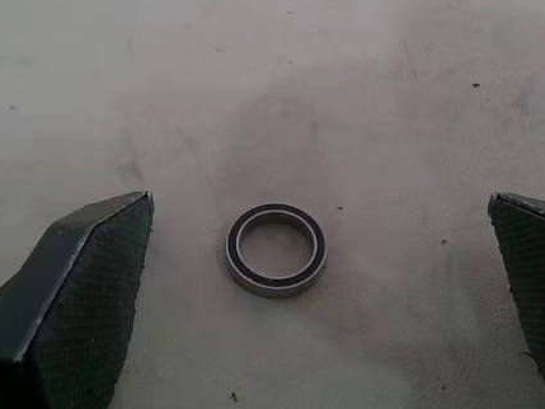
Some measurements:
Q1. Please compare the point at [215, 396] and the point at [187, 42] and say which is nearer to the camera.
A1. point at [215, 396]

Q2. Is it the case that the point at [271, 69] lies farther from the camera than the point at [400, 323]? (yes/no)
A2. Yes.

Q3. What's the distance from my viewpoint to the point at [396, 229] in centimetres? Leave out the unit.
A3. 11.1

